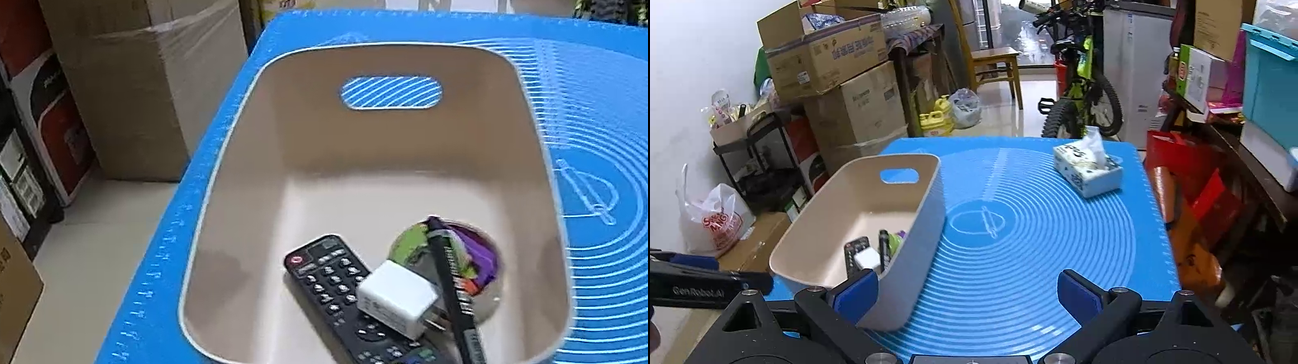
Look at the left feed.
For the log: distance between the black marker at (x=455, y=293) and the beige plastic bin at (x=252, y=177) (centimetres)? 16.9 centimeters
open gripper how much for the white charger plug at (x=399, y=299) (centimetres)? 5.1 centimeters
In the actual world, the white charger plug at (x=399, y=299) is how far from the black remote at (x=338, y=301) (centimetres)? 5.2 centimeters
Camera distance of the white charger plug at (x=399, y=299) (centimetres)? 38.5 centimeters
